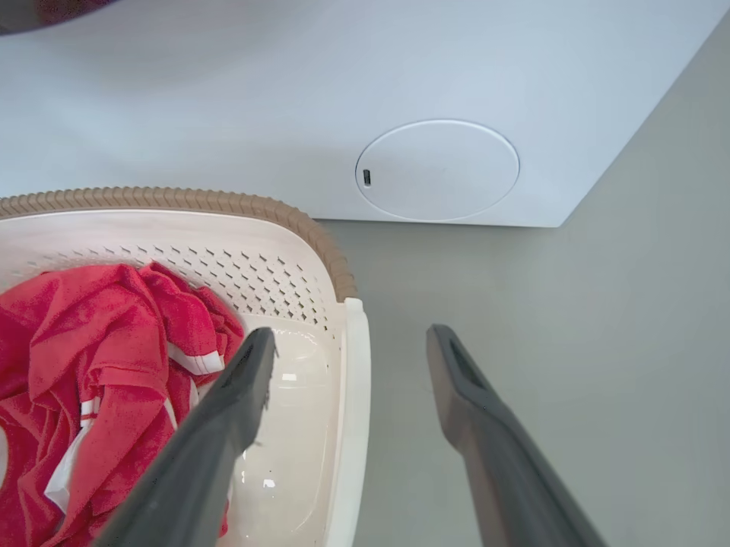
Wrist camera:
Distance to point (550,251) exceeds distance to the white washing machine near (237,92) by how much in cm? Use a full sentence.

Subtracting the depth of the white washing machine near (237,92) from that of point (550,251) gives 12.4 cm.

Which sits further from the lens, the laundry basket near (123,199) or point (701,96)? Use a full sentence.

Comparing how far point (701,96) and the laundry basket near (123,199) are from the camera, the farther is point (701,96).

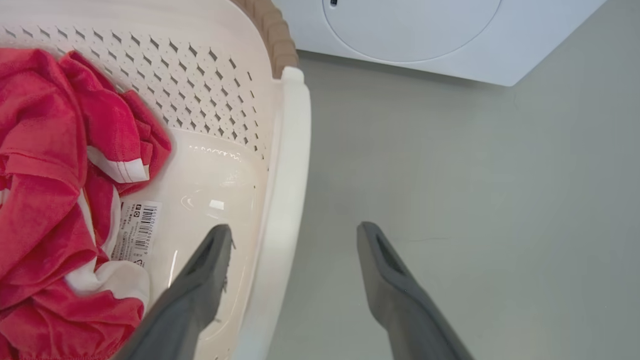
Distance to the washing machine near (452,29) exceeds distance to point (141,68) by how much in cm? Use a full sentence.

Subtracting the depth of point (141,68) from that of the washing machine near (452,29) gives 3.5 cm.

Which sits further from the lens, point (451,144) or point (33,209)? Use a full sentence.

Comparing how far point (33,209) and point (451,144) are from the camera, the farther is point (451,144).

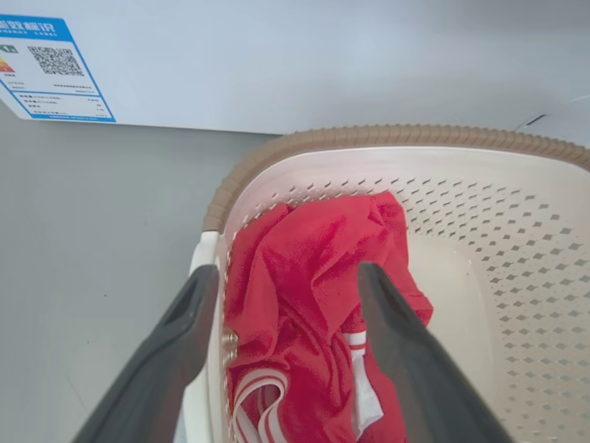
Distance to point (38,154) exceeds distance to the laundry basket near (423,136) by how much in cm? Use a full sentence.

Subtracting the depth of the laundry basket near (423,136) from that of point (38,154) gives 9.0 cm.

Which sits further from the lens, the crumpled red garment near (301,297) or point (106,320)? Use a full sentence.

Comparing how far point (106,320) and the crumpled red garment near (301,297) are from the camera, the farther is point (106,320).

